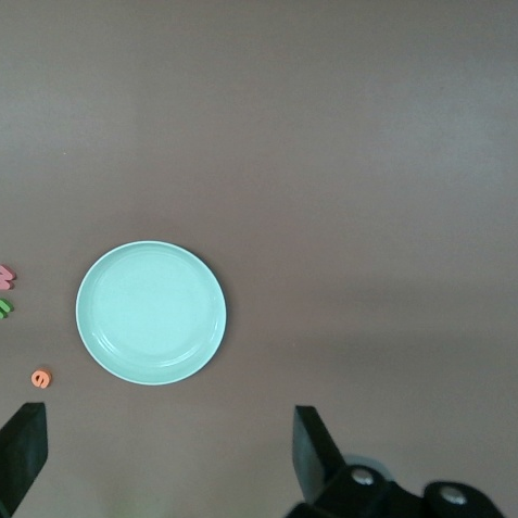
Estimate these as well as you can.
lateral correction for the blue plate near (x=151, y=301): Left
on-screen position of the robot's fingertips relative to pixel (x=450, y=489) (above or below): Above
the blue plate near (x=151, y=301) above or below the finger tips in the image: Above
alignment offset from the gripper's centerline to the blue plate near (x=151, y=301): Left: 0.053 m and down: 0.040 m
